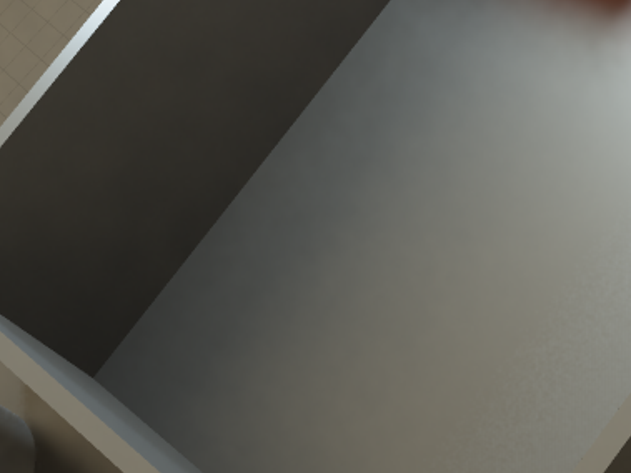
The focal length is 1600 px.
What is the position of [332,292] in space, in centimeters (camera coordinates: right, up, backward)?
(0.9, -3.2, -91.0)

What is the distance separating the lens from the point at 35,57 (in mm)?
2173

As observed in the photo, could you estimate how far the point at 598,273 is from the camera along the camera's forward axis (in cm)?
83.5

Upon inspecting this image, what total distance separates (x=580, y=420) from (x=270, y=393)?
0.605 ft

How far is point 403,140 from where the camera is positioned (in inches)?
36.90

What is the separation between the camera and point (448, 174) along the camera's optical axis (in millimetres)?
911

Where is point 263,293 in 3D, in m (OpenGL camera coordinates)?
(-0.030, -0.033, -0.933)

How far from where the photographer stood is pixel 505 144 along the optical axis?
902 millimetres

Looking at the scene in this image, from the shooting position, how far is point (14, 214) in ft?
2.85

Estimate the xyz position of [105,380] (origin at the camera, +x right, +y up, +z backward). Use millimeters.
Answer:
(-125, -86, -959)

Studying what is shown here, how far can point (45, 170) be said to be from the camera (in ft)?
2.86

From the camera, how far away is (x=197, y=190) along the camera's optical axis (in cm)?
95.4

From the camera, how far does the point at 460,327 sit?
85.9 cm
